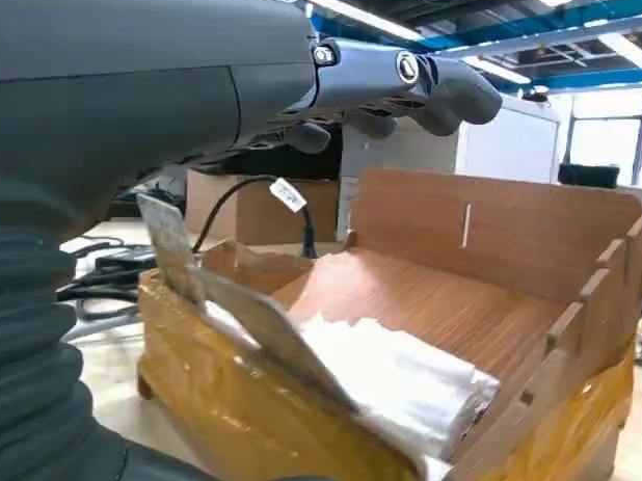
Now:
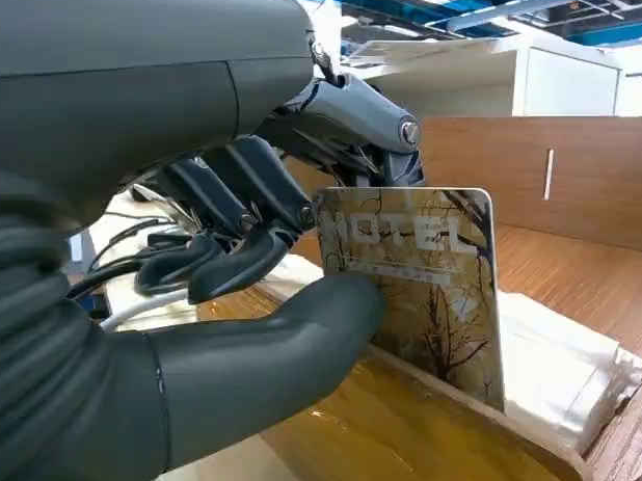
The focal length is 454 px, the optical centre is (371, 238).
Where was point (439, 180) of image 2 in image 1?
[371, 224]
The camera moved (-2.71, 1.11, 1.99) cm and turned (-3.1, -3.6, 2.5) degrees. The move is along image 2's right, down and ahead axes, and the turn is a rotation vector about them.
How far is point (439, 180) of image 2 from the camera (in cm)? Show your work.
Match in image 1: (371, 224)
Lens distortion: small
Without the rotation = (371, 224) rotated by (3.1, 3.6, -2.5) degrees = (398, 199)
Shift in x = 398 - 439 = -41 px
Pixels from centre = 398 - 371 = 27 px
Depth = (focal length * move right - pixels from centre * move ahead) / shift = (454 * (-2.71) - 27 * 1.99) / (-41) = (-1230.34 - 53.73) / (-41) = -1284.07 / (-41) = 31.3 cm
